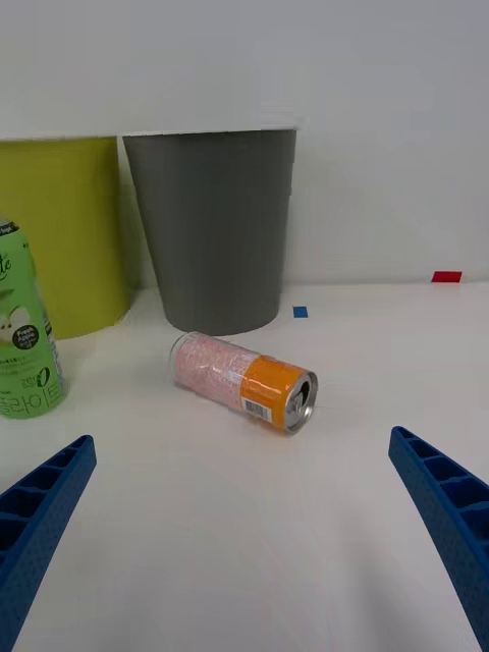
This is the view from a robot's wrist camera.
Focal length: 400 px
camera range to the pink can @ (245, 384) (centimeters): 32.4
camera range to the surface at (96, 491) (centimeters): 28.2
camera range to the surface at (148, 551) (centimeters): 24.0
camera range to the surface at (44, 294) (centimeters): 46.0
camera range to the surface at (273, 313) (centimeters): 52.3
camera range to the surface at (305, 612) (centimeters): 20.7
